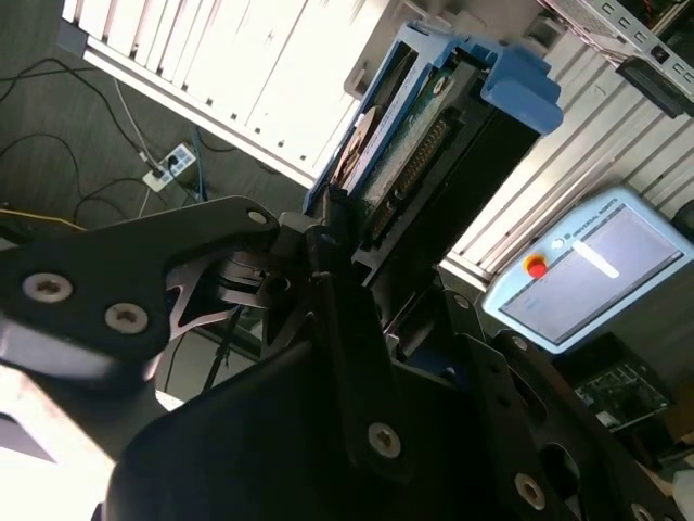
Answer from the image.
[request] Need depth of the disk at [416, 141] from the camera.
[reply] 120 mm
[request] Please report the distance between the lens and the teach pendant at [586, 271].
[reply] 723 mm
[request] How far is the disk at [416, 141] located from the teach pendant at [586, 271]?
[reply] 720 mm
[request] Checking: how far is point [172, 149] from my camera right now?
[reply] 1558 mm
